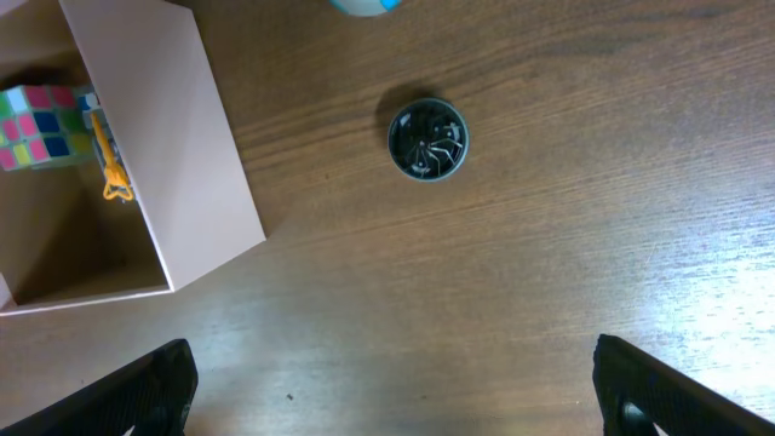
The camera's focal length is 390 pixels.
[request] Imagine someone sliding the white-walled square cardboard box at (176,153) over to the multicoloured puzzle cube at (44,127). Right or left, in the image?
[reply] left
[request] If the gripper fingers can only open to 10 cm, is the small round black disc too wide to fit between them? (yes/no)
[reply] no
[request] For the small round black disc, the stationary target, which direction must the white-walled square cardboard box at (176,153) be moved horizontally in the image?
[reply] right
